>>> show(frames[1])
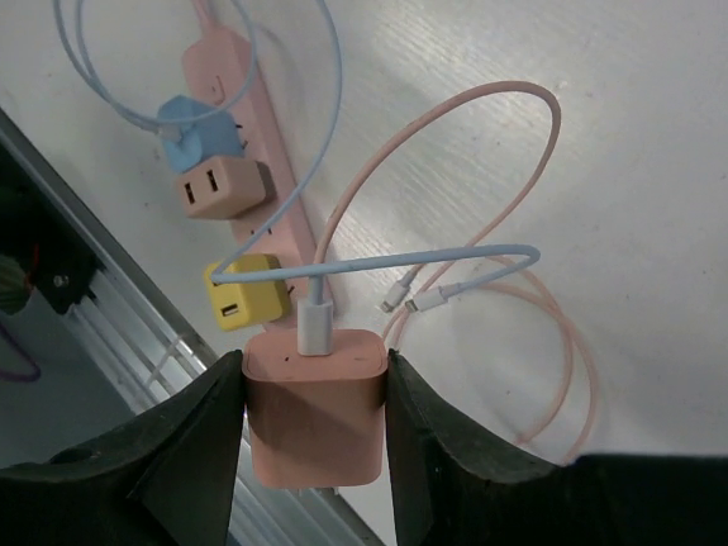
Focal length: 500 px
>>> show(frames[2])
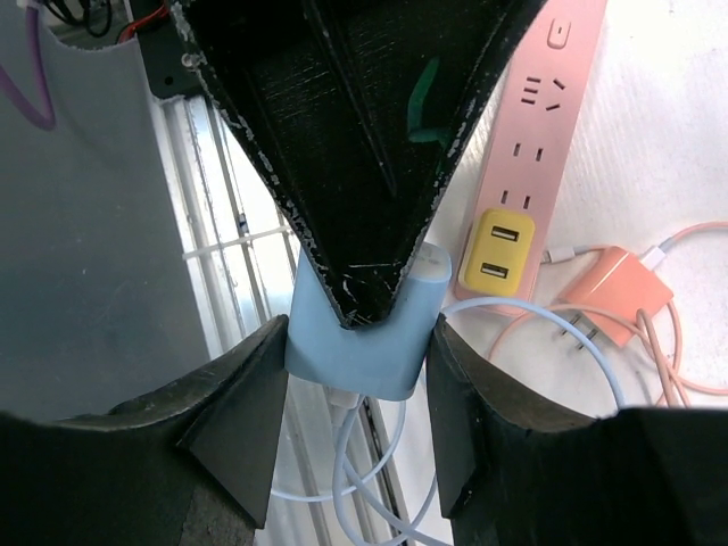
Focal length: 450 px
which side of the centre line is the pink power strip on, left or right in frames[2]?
right
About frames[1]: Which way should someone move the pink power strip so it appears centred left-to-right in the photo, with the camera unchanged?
right
